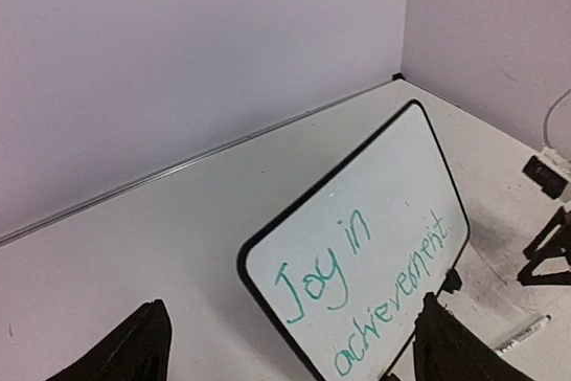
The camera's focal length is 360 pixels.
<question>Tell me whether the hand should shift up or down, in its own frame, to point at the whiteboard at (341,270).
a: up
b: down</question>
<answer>b</answer>
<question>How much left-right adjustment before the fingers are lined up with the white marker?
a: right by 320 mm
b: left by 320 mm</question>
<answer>a</answer>
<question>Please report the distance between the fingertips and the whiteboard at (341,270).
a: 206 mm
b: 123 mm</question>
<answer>a</answer>
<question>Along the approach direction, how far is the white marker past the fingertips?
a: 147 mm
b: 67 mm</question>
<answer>a</answer>
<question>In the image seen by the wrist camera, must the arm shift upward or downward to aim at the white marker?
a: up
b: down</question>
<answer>b</answer>
